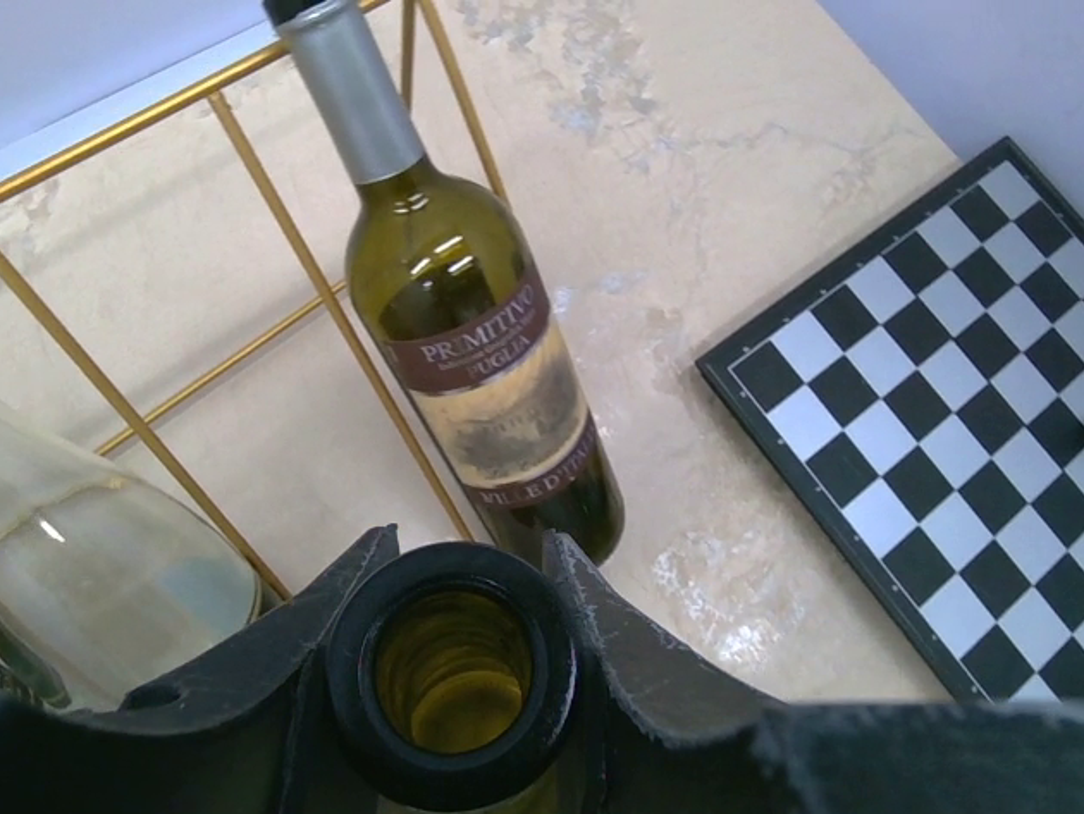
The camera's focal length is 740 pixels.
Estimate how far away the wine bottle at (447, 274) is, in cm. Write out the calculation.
True size ≈ 6.8 cm
Edges: (359, 314), (524, 241)
Size in pixels = √((524 − 359)² + (314 − 241)²) = 180 px
Distance = focal length × true size / size in pixels = 740 × 6.8 / 180 = 28.0 cm
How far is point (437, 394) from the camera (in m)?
0.293
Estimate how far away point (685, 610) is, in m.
0.429
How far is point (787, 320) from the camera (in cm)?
46.4
